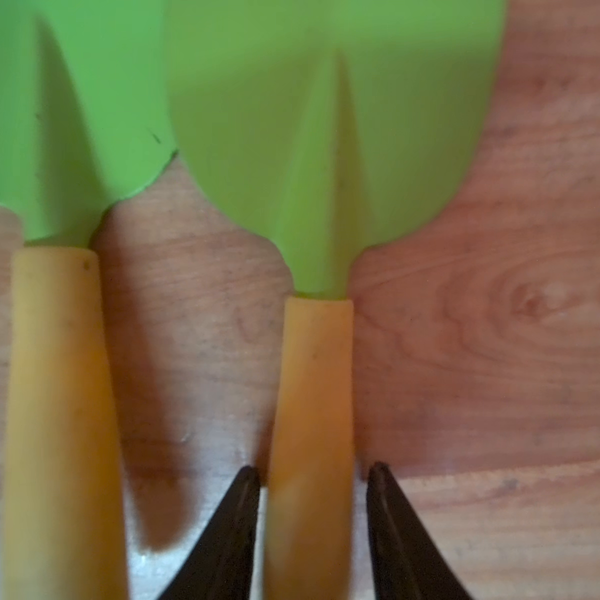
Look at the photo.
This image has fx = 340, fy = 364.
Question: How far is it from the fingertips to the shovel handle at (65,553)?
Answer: 5.9 centimeters

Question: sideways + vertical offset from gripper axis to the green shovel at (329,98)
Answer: 0.3 centimeters to the right, then 9.1 centimeters up

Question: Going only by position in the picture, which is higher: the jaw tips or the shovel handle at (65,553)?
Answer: the jaw tips

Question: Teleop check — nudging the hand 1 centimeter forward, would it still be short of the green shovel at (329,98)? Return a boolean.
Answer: true

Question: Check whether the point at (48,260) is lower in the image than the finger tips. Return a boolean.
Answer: false

